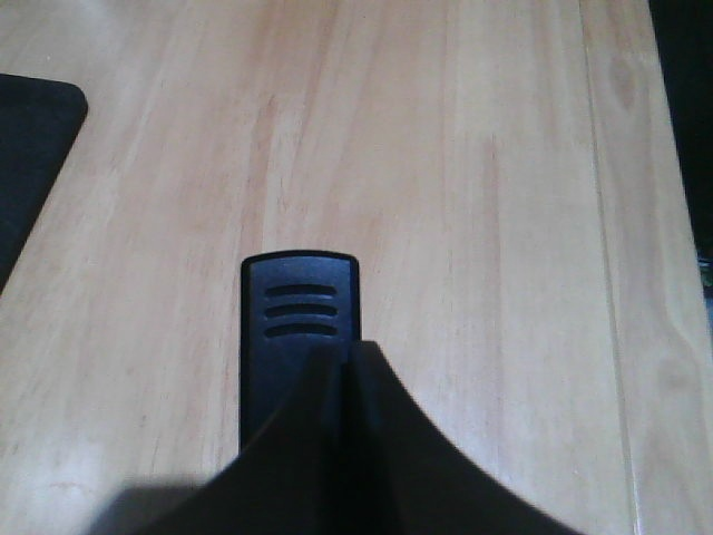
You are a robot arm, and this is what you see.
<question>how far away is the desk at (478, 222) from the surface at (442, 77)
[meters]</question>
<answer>0.094m</answer>
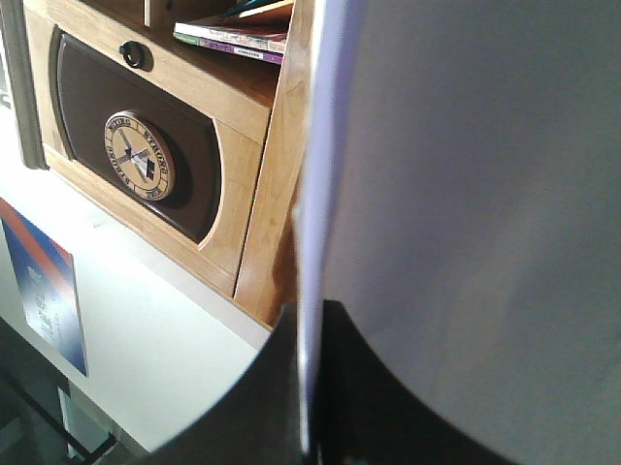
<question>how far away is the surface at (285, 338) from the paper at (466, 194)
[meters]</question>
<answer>0.075m</answer>
